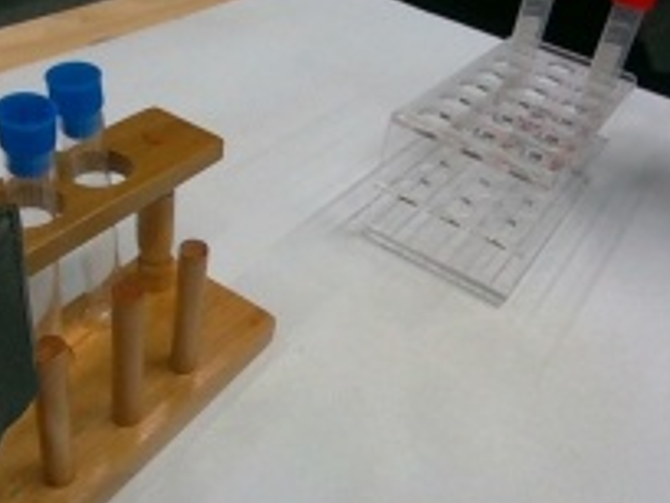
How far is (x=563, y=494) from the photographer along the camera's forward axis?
26.9 centimetres

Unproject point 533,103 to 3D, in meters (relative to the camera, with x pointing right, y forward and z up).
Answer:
(0.102, 0.369, 0.077)

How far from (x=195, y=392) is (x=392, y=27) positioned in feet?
1.446

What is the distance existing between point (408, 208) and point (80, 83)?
22.5 centimetres

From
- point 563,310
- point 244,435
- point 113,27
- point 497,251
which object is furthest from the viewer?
point 113,27

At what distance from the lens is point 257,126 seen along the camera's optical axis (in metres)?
0.441

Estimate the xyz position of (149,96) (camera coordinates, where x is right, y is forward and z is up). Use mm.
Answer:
(-119, 449, 99)

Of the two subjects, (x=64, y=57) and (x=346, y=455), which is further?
(x=64, y=57)

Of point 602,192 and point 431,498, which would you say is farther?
point 602,192

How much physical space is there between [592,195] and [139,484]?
32.1 centimetres

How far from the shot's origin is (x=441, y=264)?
1.175ft

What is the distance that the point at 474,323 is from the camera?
13.14 inches

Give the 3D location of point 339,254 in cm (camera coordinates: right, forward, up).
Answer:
(0.2, 35.6, -0.1)

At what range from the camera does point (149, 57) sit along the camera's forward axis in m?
0.493

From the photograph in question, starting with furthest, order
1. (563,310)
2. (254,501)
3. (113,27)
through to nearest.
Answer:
(113,27) → (563,310) → (254,501)

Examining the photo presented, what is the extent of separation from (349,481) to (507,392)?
8.4 centimetres

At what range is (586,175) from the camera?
46.0 cm

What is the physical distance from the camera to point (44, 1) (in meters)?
2.014

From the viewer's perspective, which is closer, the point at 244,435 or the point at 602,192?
the point at 244,435

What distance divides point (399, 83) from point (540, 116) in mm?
184

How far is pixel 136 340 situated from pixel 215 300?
0.078m

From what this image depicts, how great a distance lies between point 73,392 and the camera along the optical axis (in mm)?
248

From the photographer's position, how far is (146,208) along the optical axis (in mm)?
265
